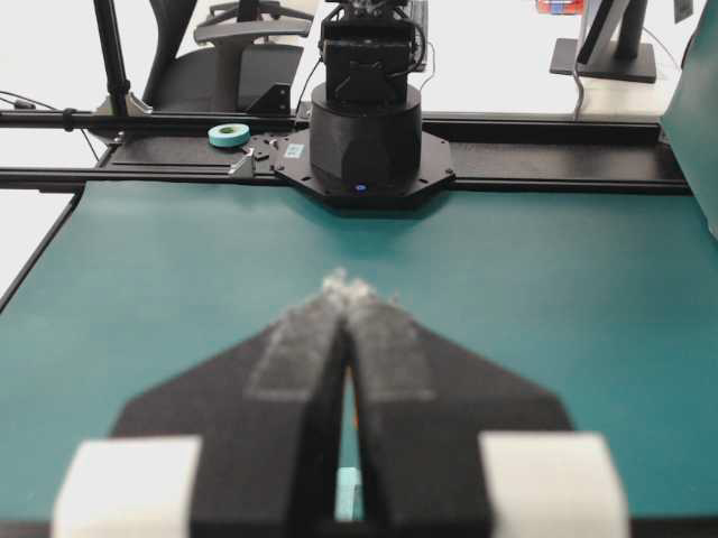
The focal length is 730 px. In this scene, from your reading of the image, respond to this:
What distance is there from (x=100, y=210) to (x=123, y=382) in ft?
0.912

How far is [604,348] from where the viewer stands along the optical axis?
0.554m

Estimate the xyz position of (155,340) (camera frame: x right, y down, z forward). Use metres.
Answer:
(-0.148, 0.045, 0.543)

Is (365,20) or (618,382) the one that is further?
(365,20)

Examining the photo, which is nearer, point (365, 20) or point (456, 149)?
point (365, 20)

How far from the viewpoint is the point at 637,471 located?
44.6 centimetres

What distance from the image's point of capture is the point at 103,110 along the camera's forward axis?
869 mm

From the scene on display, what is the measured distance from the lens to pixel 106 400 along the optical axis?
485mm

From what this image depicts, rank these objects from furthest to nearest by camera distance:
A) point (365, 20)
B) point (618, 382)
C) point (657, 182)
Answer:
point (657, 182) → point (365, 20) → point (618, 382)

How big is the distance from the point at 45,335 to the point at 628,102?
34.75 inches

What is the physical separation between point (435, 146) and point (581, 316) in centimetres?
29.3

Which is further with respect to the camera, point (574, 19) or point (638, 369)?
point (574, 19)

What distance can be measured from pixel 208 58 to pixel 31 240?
3.488 ft

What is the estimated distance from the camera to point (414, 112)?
27.36 inches

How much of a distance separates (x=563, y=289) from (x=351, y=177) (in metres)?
0.232

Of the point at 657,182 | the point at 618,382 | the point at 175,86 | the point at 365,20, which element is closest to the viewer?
the point at 618,382

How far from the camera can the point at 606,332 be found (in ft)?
1.881

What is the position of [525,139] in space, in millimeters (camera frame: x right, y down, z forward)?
(204, -167, 869)

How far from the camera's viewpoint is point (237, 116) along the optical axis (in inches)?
34.07

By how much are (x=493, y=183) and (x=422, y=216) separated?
0.095 metres

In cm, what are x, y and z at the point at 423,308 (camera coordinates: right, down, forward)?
(5.6, 2.4, 59.1)

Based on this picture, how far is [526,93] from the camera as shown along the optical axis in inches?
43.31

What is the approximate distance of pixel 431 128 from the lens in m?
0.873
